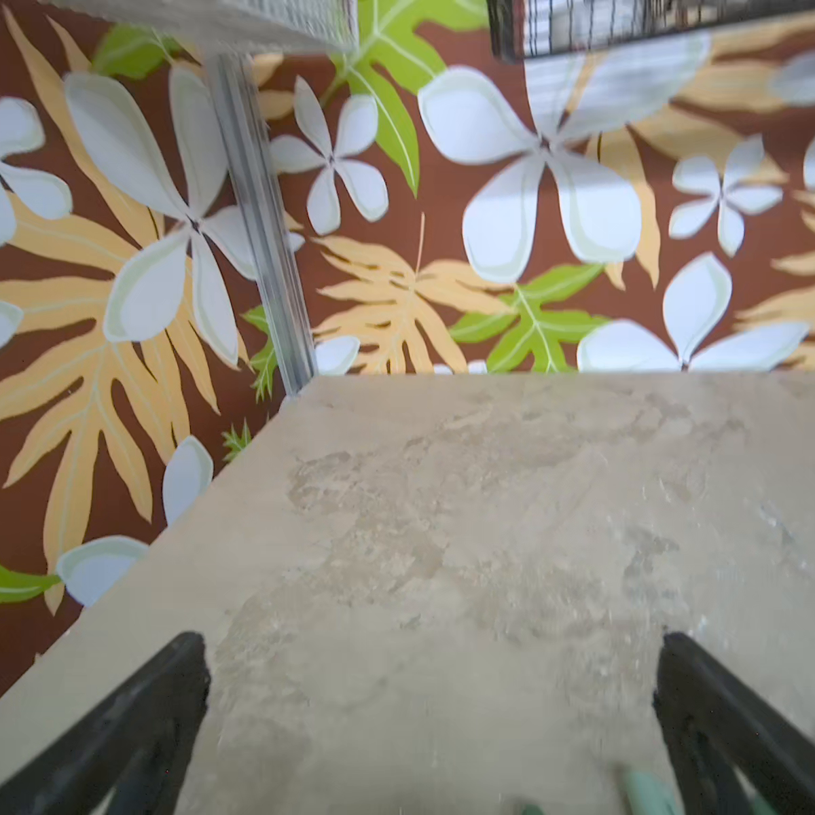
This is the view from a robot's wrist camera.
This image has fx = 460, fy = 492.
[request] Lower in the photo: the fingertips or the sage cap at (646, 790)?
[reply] the sage cap at (646, 790)
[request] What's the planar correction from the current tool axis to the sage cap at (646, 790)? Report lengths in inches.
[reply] 3.4 to the right, then 4.7 down
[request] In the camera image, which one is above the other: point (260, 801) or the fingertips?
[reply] the fingertips
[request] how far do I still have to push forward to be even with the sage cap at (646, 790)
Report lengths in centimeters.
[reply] 3.4
